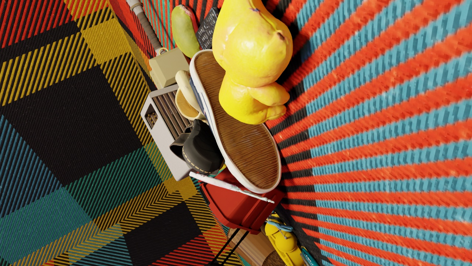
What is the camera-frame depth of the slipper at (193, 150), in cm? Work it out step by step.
Edge pixels: (181, 133), (220, 169)
Real size across the line of sight ≈ 11.1 cm
Size in pixels = √((220 − 181)² + (169 − 133)²) = 53 px
Focal length ≈ 340 px
Depth = focal length × real size / size in pixels = 340 × 11.1 / 53 = 71.2 cm
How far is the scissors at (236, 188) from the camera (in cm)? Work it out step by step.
Edge pixels: (189, 173), (274, 202)
Real size across the line of sight ≈ 15.6 cm
Size in pixels = √((274 − 189)² + (202 − 173)²) = 90 px
Depth = focal length × real size / size in pixels = 340 × 15.6 / 90 = 58.9 cm
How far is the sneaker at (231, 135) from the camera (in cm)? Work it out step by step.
Edge pixels: (206, 49), (267, 192)
Real size across the line of sight ≈ 30.8 cm
Size in pixels = √((267 − 206)² + (192 − 49)²) = 155 px
Depth = focal length × real size / size in pixels = 340 × 30.8 / 155 = 67.6 cm
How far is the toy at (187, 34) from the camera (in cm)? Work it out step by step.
Edge pixels: (181, 4), (189, 57)
Real size across the line of sight ≈ 11.5 cm
Size in pixels = √((189 − 181)² + (57 − 4)²) = 54 px
Depth = focal length × real size / size in pixels = 340 × 11.5 / 54 = 72.4 cm
